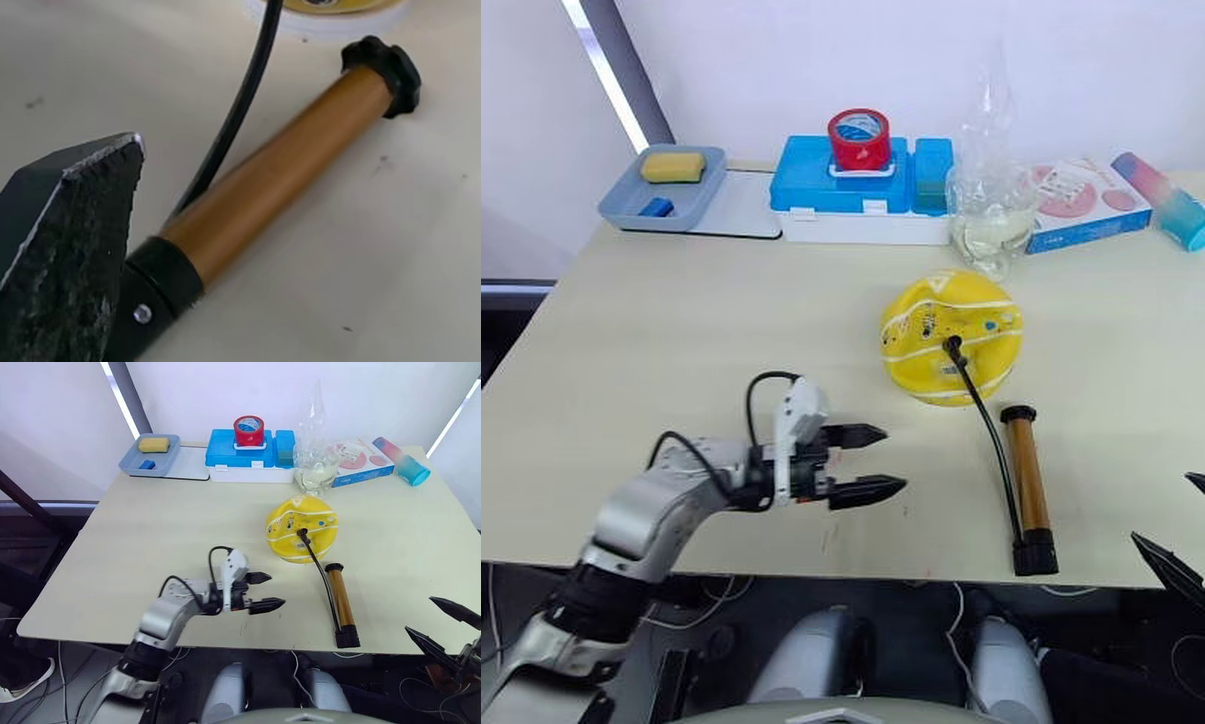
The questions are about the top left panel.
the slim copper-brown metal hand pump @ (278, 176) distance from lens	0.246m
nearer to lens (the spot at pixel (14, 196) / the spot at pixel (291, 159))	the spot at pixel (14, 196)
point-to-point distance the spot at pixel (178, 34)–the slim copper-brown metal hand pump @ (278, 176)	0.153m
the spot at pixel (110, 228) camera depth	0.090m
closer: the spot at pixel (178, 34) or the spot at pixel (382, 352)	the spot at pixel (382, 352)
